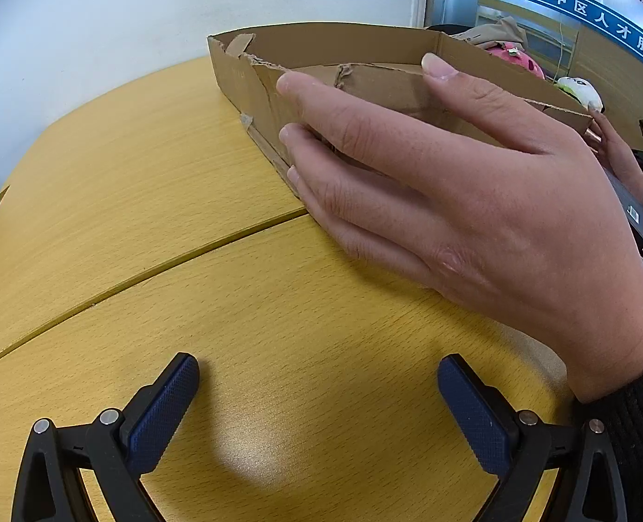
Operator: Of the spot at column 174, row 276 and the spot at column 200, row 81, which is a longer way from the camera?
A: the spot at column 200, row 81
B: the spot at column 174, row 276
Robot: A: the spot at column 200, row 81
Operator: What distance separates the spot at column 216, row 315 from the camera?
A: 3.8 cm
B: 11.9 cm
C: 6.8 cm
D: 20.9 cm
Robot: B: 11.9 cm
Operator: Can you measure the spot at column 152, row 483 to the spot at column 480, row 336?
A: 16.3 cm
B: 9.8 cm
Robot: A: 16.3 cm
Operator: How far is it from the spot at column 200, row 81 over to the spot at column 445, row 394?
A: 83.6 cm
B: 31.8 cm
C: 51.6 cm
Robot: C: 51.6 cm
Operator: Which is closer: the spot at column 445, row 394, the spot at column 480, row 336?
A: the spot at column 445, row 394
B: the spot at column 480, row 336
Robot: A: the spot at column 445, row 394
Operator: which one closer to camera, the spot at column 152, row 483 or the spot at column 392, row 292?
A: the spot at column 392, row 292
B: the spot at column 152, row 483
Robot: B: the spot at column 152, row 483
